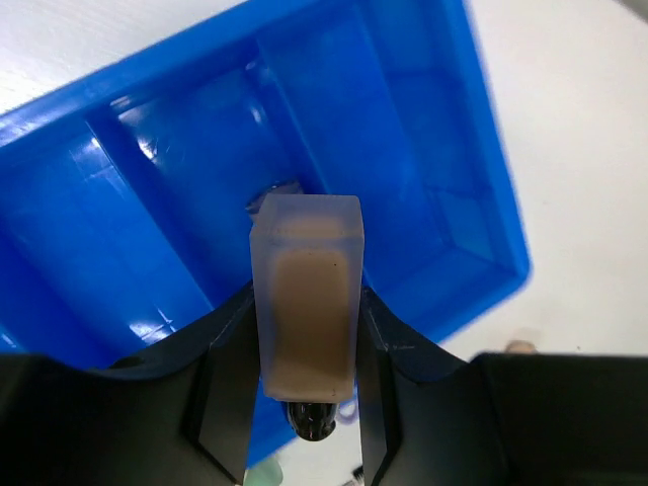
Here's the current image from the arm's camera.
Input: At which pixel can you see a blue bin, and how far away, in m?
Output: (426, 151), 0.26 meters
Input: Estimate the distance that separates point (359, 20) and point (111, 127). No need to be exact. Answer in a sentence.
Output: Point (111, 127) lies at a distance from point (359, 20) of about 0.16 meters.
